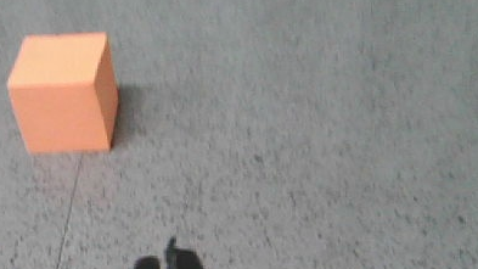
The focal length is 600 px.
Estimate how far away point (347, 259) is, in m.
0.34
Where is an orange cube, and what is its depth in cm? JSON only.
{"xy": [61, 84], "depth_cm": 38.9}
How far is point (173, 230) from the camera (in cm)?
36.6
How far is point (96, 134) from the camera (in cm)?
41.6
